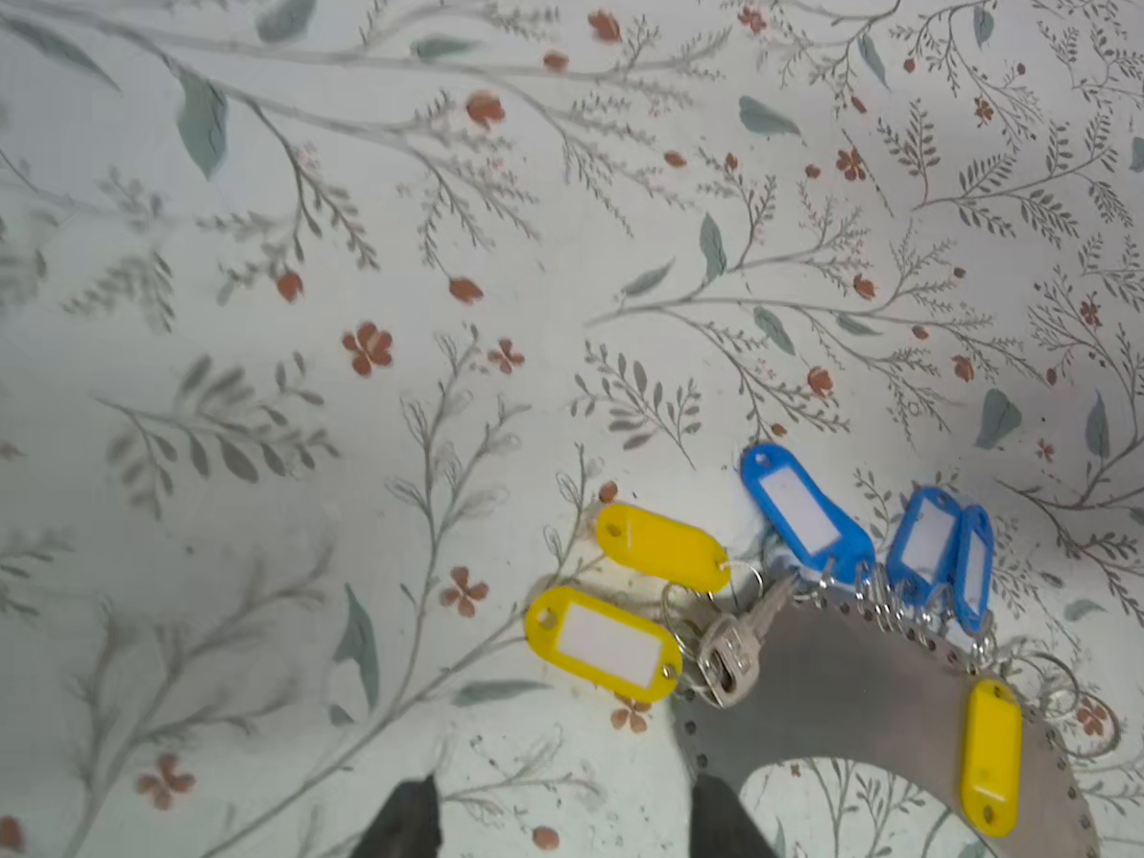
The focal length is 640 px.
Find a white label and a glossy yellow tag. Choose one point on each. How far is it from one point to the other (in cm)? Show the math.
White label: at (809, 525), depth ~ 22.8 cm
Glossy yellow tag: at (605, 645), depth ~ 19.6 cm
Difference in the image plane ~ 8.1 cm
Depth difference = 22.8 - 19.6 = 3.2 cm
Straight-line distance = sqrt(difference in the image plane**2 + depth difference**2) = sqrt(8.1**2 + 3.2**2) = 8.7 cm
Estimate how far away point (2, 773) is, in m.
0.154
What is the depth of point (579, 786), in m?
0.191
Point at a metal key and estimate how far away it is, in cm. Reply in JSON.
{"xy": [732, 640], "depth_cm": 20.9}
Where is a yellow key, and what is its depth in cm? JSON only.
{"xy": [994, 721], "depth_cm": 23.3}
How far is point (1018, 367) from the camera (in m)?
0.296
